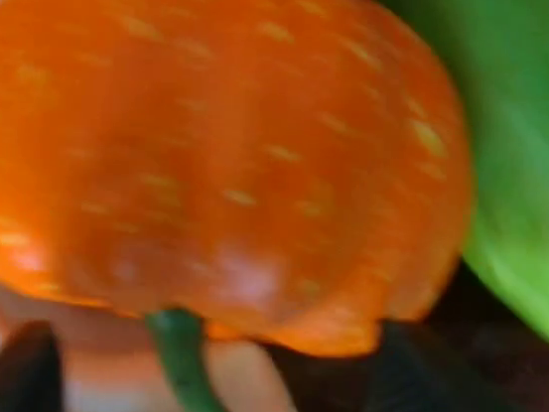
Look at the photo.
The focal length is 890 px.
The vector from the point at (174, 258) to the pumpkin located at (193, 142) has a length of 0.017 m.
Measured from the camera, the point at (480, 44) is 0.154 m away.
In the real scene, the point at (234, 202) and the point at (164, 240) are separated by 0.012 m, point to point.
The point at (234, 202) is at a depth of 0.129 m.
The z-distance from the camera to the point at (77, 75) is 0.129 m.
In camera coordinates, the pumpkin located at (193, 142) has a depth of 0.129 m.
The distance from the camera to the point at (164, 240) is 0.129 m.
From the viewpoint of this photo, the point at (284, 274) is 0.132 m away.
